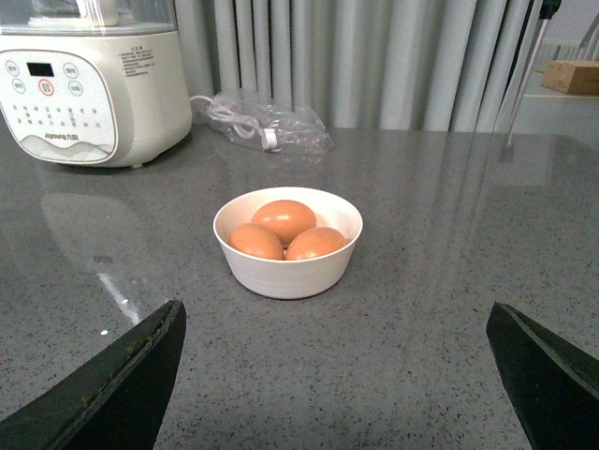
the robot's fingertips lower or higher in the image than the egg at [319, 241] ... Lower.
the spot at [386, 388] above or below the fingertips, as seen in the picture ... Below.
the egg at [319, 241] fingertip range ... 179 mm.
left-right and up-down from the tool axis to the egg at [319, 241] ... Right: 6 mm and down: 77 mm.
